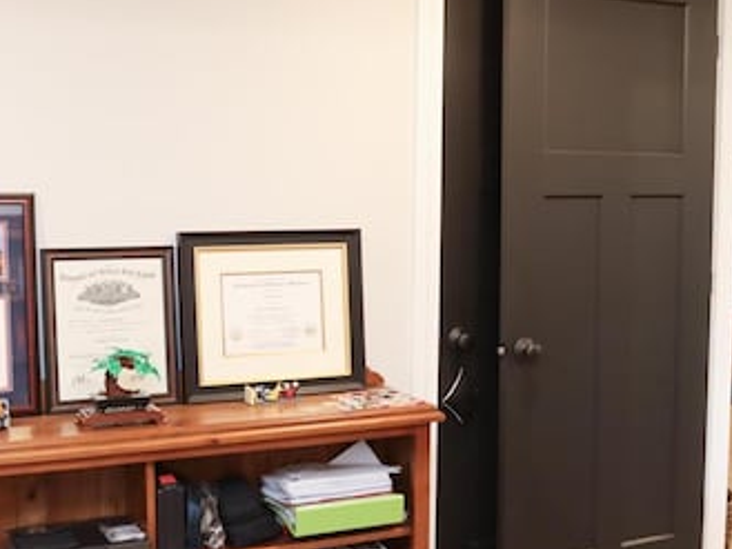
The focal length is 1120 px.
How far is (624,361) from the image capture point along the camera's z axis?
3.31 metres

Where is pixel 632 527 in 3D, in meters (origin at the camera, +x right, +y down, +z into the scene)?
(0.82, 0.78, 3.39)

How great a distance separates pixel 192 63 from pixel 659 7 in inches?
54.5

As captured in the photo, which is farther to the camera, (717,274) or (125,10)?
(717,274)

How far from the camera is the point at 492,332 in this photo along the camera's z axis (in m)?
3.31

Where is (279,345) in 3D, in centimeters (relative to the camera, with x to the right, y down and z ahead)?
(-23, 19, 296)

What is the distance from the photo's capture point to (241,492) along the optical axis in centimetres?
283

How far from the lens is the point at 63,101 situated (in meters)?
2.78

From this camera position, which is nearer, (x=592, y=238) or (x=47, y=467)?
(x=47, y=467)

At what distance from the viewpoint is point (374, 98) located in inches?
122

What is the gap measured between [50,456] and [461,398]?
50.5 inches

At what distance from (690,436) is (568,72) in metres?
1.21

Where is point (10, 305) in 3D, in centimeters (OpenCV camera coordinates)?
(-85, 8, 271)

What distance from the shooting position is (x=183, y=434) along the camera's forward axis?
2592 mm

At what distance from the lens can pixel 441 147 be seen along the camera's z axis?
10.4ft

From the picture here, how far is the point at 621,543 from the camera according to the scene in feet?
11.1

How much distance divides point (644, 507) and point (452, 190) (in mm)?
1156

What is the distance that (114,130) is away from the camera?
9.28 feet

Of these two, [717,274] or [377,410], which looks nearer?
[377,410]

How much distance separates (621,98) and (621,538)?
133 centimetres

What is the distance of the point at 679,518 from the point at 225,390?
1.54m
